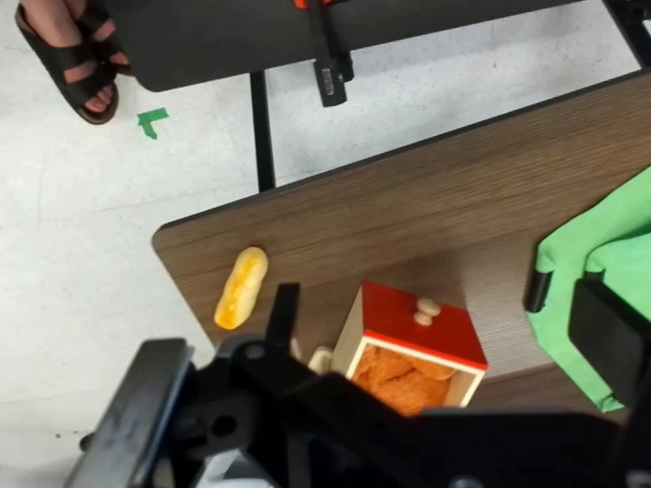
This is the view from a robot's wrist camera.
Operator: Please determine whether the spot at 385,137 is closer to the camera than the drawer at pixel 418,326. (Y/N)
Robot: N
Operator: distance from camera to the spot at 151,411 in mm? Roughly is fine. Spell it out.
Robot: ninety-four millimetres
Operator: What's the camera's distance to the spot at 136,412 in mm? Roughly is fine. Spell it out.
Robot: ninety-five millimetres
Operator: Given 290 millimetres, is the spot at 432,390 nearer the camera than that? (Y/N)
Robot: N
